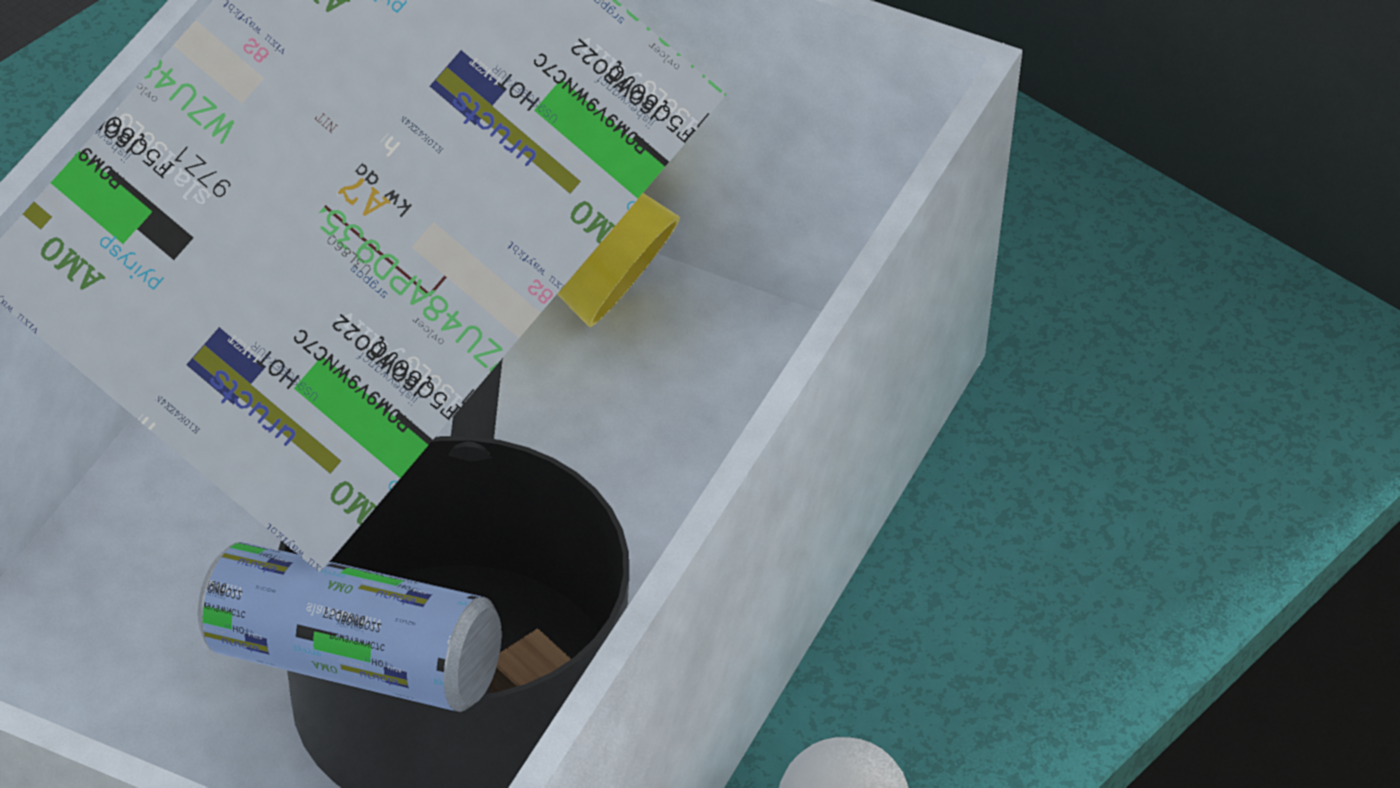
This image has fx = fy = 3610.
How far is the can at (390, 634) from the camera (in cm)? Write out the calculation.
True size ~ 14.1 cm
Edge pixels: (201, 589), (497, 660)
Size in the image = sqrt((497 - 201)**2 + (660 - 589)**2) = 304 px
Depth = focal length * true size / size in the image = 3610 * 14.1 / 304 = 167.4 cm
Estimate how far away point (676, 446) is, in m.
1.92
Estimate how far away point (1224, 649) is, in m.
1.84
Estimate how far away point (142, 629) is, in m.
1.82
